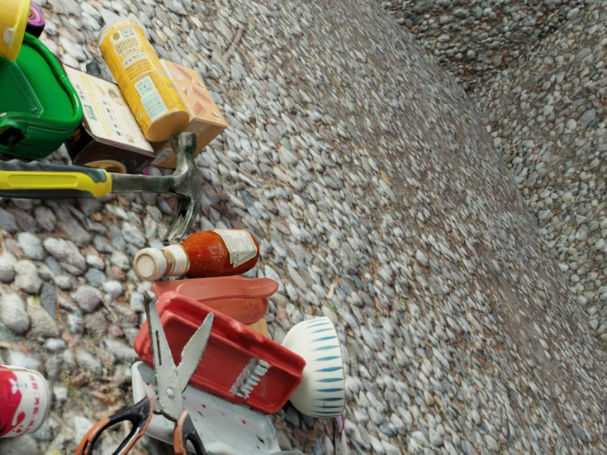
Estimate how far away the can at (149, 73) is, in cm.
90.1
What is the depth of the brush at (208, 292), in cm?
80.5
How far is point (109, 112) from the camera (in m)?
0.843
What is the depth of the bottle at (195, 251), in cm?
85.7
